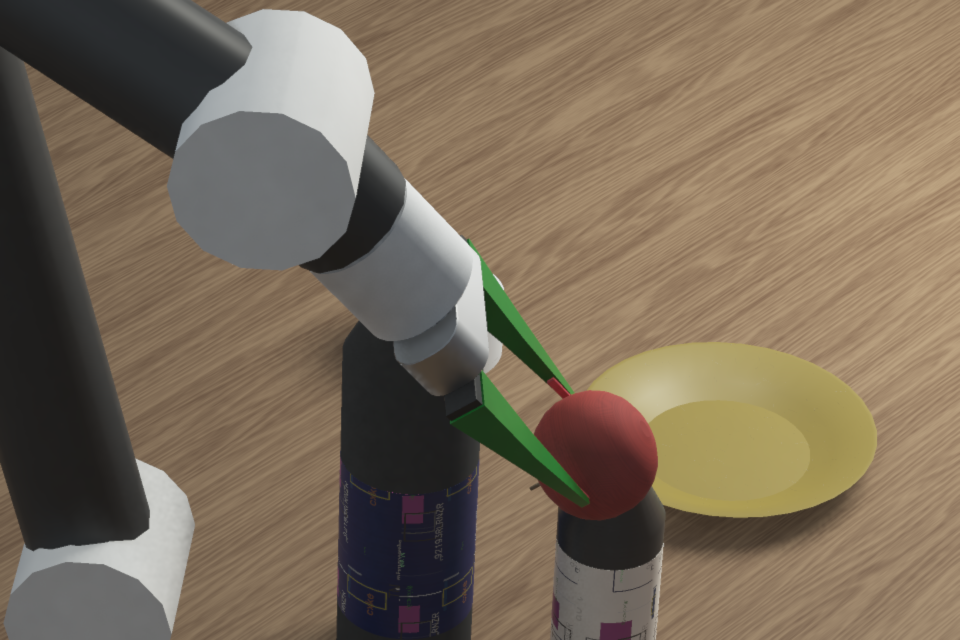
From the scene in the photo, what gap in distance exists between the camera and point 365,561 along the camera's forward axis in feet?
8.12

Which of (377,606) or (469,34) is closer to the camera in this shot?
(377,606)

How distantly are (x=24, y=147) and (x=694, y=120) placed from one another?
1061 millimetres

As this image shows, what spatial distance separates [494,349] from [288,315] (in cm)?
16.2

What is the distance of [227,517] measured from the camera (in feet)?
8.75

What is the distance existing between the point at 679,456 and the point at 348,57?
714 millimetres

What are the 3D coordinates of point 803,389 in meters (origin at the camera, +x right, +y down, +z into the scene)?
(0.230, 0.049, 2.793)

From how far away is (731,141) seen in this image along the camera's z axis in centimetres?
309.9

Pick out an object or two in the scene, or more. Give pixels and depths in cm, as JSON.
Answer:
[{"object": "bottle", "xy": [402, 504], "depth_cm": 244.1}]

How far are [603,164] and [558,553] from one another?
662 mm

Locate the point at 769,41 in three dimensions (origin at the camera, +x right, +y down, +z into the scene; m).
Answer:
(0.239, -0.230, 3.233)

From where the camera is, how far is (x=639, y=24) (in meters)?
3.25

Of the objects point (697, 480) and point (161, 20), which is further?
point (697, 480)

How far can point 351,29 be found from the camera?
3.22m

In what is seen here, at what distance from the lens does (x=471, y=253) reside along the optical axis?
2.16 m

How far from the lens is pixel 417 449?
2.42 m

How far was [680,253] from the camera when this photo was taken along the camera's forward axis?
2.96m

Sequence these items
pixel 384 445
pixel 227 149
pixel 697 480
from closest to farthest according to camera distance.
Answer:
pixel 227 149 → pixel 384 445 → pixel 697 480
